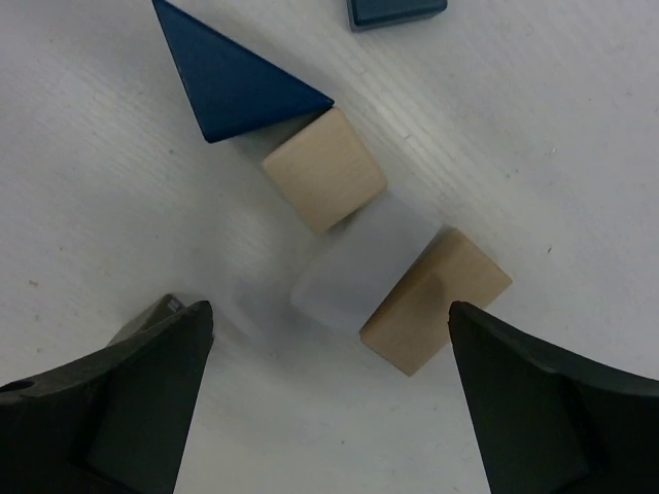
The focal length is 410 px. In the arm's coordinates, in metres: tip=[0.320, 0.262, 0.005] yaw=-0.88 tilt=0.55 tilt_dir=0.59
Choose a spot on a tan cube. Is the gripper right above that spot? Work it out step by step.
Tan cube: at (324, 170)
Going straight down, the gripper lands at: (333, 298)
Gap right in the picture ≈ -0.003 m
Gap up in the picture ≈ 0.049 m
Picture right, in the arm's axes = (cos(yaw), sin(yaw)) = (cos(-0.88), sin(-0.88)) = (0.637, -0.771)
Picture up, in the arm's axes = (-sin(yaw), cos(yaw)) = (0.771, 0.637)
Move = gap right × picture right + gap up × picture up = -0.003 × (0.637, -0.771) + 0.049 × (0.771, 0.637) = (0.036, 0.034) m
Target = tip + move = (0.320, 0.262) + (0.036, 0.034) = (0.356, 0.296) m
Length of the move = √(0.036² + 0.034²) = 0.050 m
Lined up (within 0.02 m)? 0.050 ≥ 0.02, so no
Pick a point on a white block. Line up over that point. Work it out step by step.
White block: at (360, 263)
Going straight down, the gripper lands at: (333, 298)
Gap right in the picture ≈ 0.010 m
Gap up in the picture ≈ 0.014 m
Picture right, in the arm's axes = (cos(yaw), sin(yaw)) = (cos(-0.88), sin(-0.88)) = (0.637, -0.771)
Picture up, in the arm's axes = (-sin(yaw), cos(yaw)) = (0.771, 0.637)
Move = gap right × picture right + gap up × picture up = 0.010 × (0.637, -0.771) + 0.014 × (0.771, 0.637) = (0.017, 0.001) m
Target = tip + move = (0.320, 0.262) + (0.017, 0.001) = (0.337, 0.263) m
Length of the move = √(0.017² + 0.001²) = 0.017 m
Lined up to begin with (within 0.02 m)? 0.017 < 0.02, so yes
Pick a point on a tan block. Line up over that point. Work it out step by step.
Tan block: at (439, 298)
Going straight down, the gripper lands at: (333, 298)
Gap right in the picture ≈ 0.037 m
Gap up in the picture ≈ 0.003 m
Picture right, in the arm's axes = (cos(yaw), sin(yaw)) = (cos(-0.88), sin(-0.88)) = (0.637, -0.771)
Picture up, in the arm's axes = (-sin(yaw), cos(yaw)) = (0.771, 0.637)
Move = gap right × picture right + gap up × picture up = 0.037 × (0.637, -0.771) + 0.003 × (0.771, 0.637) = (0.026, -0.027) m
Target = tip + move = (0.320, 0.262) + (0.026, -0.027) = (0.346, 0.235) m
Length of the move = √(0.026² + (-0.027)²) = 0.037 m
Lined up to begin with (within 0.02 m)? 0.037 ≥ 0.02, so no
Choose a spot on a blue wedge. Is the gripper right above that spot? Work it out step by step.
Blue wedge: at (232, 83)
Going straight down, the gripper lands at: (333, 298)
Gap right in the picture ≈ -0.029 m
Gap up in the picture ≈ 0.073 m
Picture right, in the arm's axes = (cos(yaw), sin(yaw)) = (cos(-0.88), sin(-0.88)) = (0.637, -0.771)
Picture up, in the arm's axes = (-sin(yaw), cos(yaw)) = (0.771, 0.637)
Move = gap right × picture right + gap up × picture up = -0.029 × (0.637, -0.771) + 0.073 × (0.771, 0.637) = (0.038, 0.069) m
Target = tip + move = (0.320, 0.262) + (0.038, 0.069) = (0.358, 0.331) m
Length of the move = √(0.038² + 0.069²) = 0.079 m
Lined up (within 0.02 m)? 0.079 ≥ 0.02, so no
